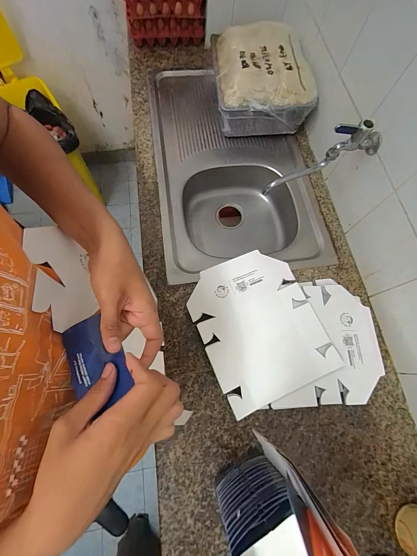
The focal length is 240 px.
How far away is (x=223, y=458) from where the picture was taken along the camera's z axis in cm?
53.9

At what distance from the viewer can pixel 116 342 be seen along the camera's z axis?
26.9cm

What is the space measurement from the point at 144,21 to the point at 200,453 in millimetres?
1416

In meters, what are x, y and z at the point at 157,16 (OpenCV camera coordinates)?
(-0.188, -0.974, 0.902)

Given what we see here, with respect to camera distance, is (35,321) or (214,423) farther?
(214,423)

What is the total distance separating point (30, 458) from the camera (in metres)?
0.236

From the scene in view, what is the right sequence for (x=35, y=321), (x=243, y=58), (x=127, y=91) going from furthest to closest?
(x=127, y=91) → (x=243, y=58) → (x=35, y=321)

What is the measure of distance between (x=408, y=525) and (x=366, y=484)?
3.16 inches

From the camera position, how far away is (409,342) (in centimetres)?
58.5

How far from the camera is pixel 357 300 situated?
2.160 feet

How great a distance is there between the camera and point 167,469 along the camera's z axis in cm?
52.3

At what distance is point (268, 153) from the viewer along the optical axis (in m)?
0.833

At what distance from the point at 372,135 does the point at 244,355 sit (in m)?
0.614

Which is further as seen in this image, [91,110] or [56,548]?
[91,110]

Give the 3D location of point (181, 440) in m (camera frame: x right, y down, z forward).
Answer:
(-0.061, 0.364, 0.544)

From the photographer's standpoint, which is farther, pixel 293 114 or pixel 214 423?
pixel 293 114

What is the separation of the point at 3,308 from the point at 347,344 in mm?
669

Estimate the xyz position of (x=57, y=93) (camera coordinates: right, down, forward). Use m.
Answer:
(-0.865, -1.055, 1.389)

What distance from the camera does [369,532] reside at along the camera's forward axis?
0.507 meters

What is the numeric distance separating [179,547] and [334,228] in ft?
2.813

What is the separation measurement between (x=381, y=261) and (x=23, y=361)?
737 millimetres

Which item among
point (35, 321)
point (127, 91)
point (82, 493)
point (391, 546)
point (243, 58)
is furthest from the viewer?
point (127, 91)

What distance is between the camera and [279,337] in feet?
1.982
